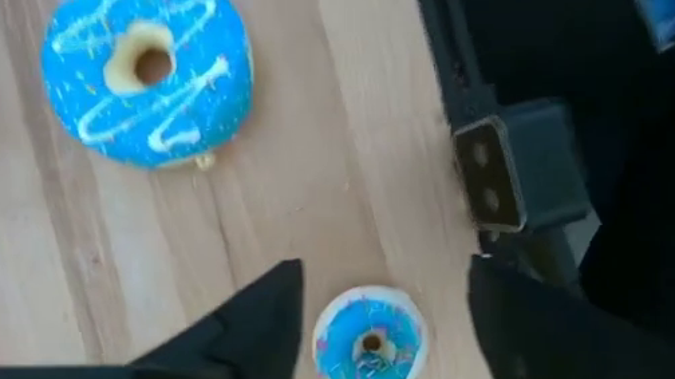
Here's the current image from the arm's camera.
(1) Lateral offset direction of the larger blue donut at x=146, y=64 relative to the TCP: left or right?
Solution: left
(2) Is the separation between the tiny blue donut at x=370, y=343 and the tool tip below 4 centimetres? Return a boolean.
Solution: false
(3) How far is the larger blue donut at x=146, y=64 from the tool's pointing line, up or down, in the wrist camera image? Answer in centimetres. No need to be exact. Spell it out.
Solution: four centimetres up
(4) What's the forward offset of the larger blue donut at x=146, y=64 from the fingertips along the tool axis? Answer in centimetres. No need to be exact. Spell it out.
Solution: eight centimetres
